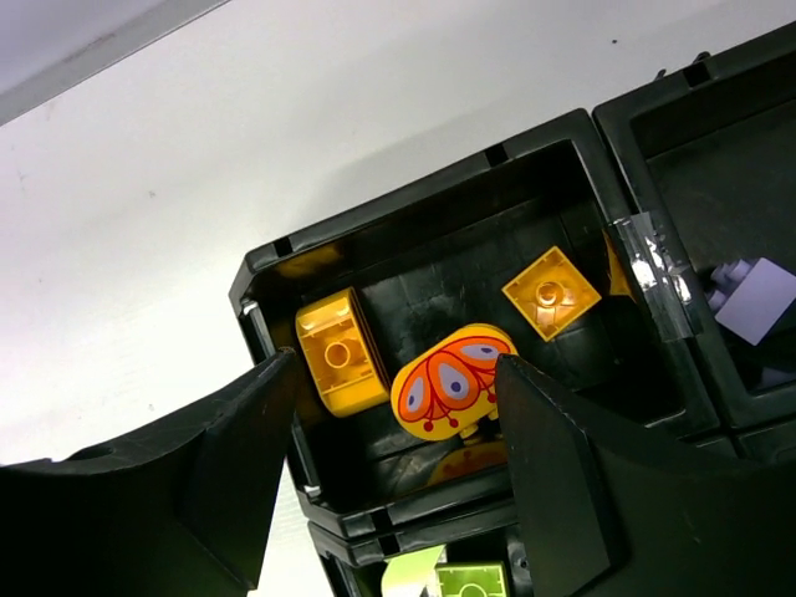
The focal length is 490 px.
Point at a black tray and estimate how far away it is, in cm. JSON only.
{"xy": [700, 139], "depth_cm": 23.0}
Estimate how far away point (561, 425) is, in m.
0.089
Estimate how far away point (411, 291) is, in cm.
25.9
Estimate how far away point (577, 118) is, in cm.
17.0
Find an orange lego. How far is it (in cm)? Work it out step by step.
Pixel: (346, 370)
Edges: (320, 301), (362, 409)
Size in the image = √((362 - 320)² + (409 - 301)²) = 116 px
Physical size ≈ 5.8 cm
Distance from the camera = focal length · physical size / size in the image = 490 · 5.8 / 116 = 24.5 cm
